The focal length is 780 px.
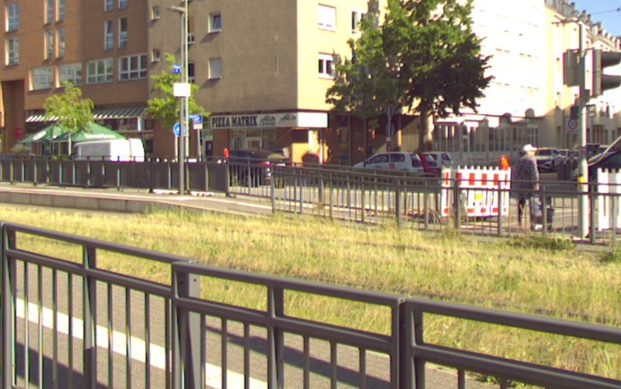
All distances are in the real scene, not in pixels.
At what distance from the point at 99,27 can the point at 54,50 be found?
19.6 feet

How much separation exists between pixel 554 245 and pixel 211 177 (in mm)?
9503

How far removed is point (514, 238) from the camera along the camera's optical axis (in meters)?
11.8

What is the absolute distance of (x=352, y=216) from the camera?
52.8 ft

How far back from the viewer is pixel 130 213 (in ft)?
56.6

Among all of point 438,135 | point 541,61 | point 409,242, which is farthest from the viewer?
point 541,61

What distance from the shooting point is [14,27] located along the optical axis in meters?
62.5

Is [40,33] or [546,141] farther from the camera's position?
[546,141]

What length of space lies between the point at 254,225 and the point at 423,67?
108 feet

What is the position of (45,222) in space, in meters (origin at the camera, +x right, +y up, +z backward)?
(-5.45, -0.55, -15.74)

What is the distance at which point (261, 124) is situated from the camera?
146 ft

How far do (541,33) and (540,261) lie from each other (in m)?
65.2

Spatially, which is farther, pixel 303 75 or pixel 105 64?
pixel 105 64

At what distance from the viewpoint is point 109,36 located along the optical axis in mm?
54254

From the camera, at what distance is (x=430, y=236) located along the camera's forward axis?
1259 cm

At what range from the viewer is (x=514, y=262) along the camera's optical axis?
9.95 m

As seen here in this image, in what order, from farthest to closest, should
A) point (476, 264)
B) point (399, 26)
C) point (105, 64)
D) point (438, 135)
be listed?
point (438, 135), point (105, 64), point (399, 26), point (476, 264)

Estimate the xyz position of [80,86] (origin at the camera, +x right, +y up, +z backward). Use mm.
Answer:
(-17076, 7752, -56326)

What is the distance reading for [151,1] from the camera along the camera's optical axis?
1965 inches

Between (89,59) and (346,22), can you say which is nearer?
(346,22)

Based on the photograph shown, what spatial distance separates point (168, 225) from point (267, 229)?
7.31 ft

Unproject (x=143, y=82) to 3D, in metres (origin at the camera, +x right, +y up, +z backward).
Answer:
(-11.45, 7.47, -52.09)

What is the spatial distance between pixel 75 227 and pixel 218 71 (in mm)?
33937
